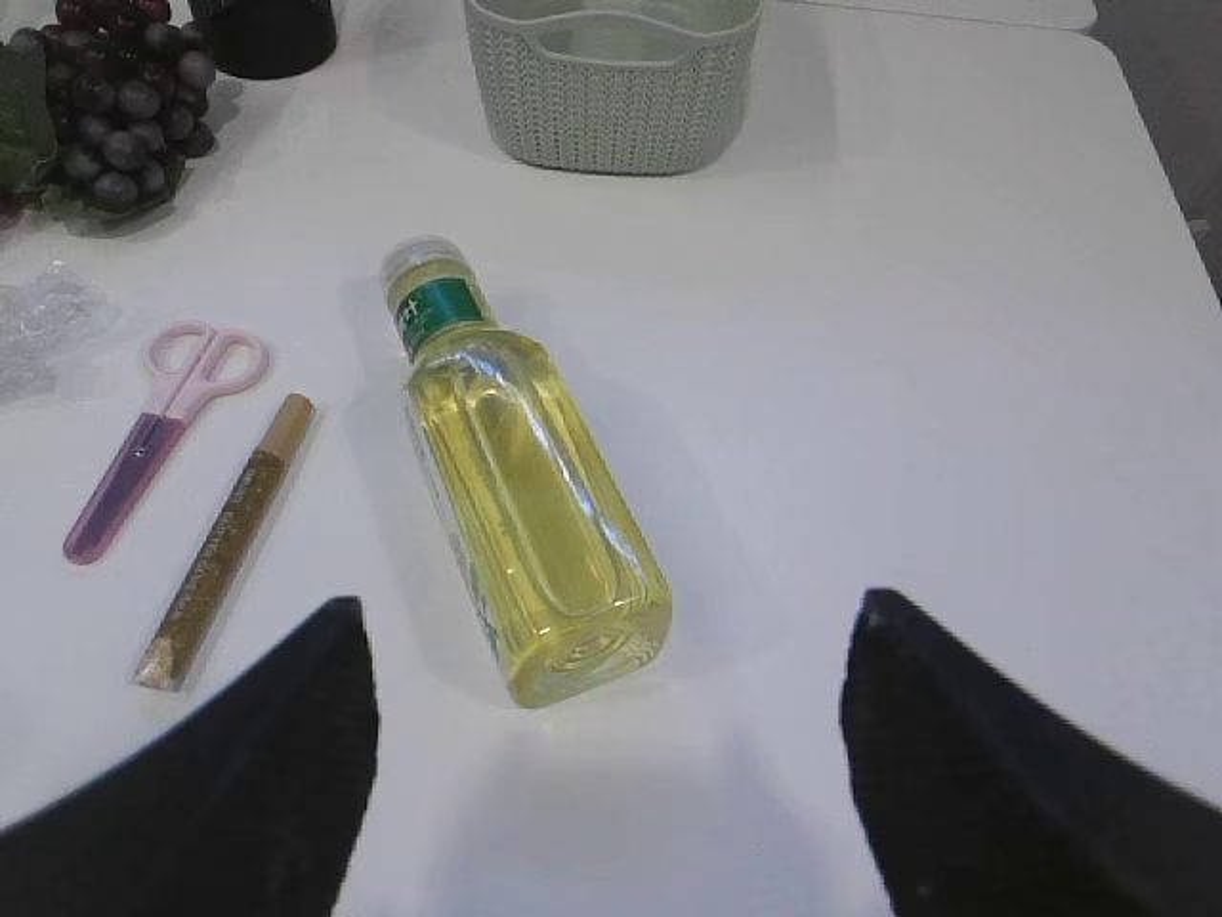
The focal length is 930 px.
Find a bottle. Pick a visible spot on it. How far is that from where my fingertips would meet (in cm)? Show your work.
Where the fingertips would meet: at (606, 618), depth ≈ 12.1 cm
Bottle: at (569, 593), depth ≈ 30.6 cm
Ahead = object depth − fingertip depth = 30.6 − 12.1 = 18.5 cm
Right of the fingertips ≈ -1.4 cm
Down from the fingertips ≈ 3.0 cm
Total distance = √(ahead² + right² + down²) = √(18.5² + (-1.4)² + 3.0²) = 18.8 cm
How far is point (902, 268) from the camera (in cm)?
48.5
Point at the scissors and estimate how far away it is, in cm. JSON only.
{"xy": [184, 386], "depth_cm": 40.6}
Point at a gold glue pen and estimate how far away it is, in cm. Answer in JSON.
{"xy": [167, 660], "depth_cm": 32.8}
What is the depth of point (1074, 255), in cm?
49.7
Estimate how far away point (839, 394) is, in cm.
43.1
